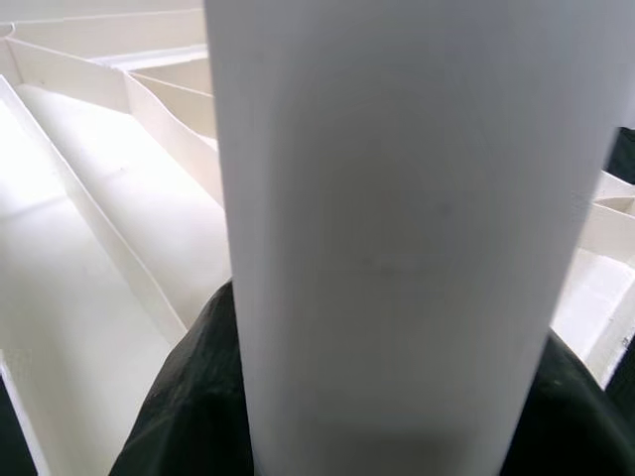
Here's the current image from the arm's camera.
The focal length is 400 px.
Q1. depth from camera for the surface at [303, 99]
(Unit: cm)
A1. about 4.9 cm

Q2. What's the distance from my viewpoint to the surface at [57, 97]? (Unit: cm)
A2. about 29.2 cm

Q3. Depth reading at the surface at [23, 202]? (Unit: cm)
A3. about 21.1 cm

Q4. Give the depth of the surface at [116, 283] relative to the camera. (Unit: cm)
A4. about 17.3 cm

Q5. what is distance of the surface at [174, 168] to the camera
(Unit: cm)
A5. about 25.4 cm

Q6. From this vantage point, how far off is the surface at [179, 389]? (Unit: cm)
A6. about 5.8 cm

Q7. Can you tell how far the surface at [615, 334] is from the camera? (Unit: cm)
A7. about 20.3 cm

